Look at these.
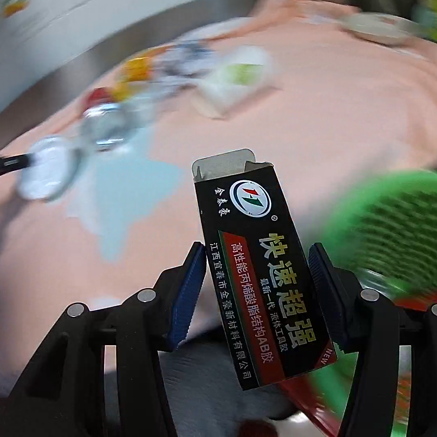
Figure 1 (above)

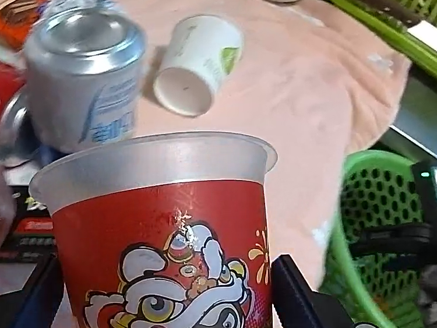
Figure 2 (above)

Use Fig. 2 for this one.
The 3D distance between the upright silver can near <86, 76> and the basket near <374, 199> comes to 18 in.
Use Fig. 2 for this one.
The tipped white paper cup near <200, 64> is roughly 2 in across.
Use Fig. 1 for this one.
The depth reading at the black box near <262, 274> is 4 in.
